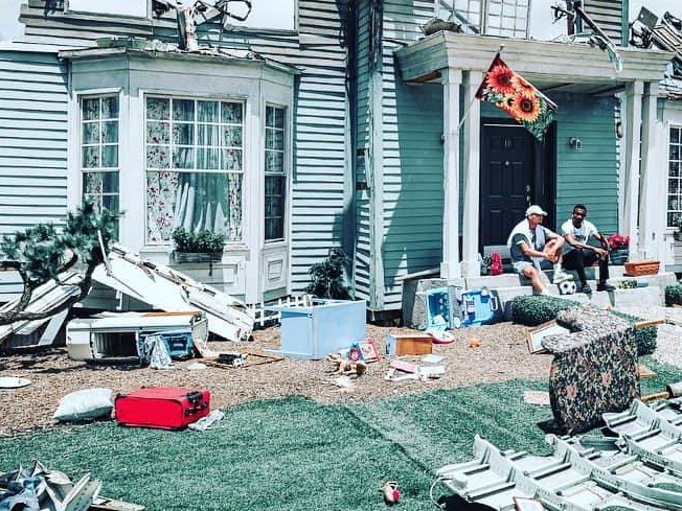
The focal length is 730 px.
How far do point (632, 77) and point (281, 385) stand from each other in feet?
25.8

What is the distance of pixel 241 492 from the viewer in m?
4.84

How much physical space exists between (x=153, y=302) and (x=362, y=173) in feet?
12.9

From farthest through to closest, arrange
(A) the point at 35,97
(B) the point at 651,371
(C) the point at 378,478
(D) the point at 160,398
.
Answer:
(A) the point at 35,97, (B) the point at 651,371, (D) the point at 160,398, (C) the point at 378,478

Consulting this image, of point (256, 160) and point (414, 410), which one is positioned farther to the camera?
point (256, 160)

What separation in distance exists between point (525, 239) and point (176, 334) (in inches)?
199

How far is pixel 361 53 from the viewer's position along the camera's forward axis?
37.5ft

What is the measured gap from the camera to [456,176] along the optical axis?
1054 cm

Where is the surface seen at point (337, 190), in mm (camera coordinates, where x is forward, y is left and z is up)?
(11634, 49, 1040)

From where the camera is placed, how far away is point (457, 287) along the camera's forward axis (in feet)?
33.5

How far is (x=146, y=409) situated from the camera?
20.0 feet

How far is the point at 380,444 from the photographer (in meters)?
5.59

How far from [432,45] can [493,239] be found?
3709 mm

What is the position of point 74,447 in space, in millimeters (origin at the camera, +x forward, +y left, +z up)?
(5682, 1954, -1417)

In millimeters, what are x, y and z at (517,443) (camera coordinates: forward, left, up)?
(5626, -1372, -1462)

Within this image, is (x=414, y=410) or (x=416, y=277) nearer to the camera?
(x=414, y=410)

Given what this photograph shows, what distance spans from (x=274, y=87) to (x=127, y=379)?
4.94 metres

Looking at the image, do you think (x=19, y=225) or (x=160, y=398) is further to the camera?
(x=19, y=225)

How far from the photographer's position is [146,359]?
324 inches

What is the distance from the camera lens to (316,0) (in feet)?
37.4

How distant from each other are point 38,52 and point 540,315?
7647mm

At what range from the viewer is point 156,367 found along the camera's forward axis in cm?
808

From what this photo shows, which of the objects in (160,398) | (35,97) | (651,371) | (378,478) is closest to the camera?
(378,478)
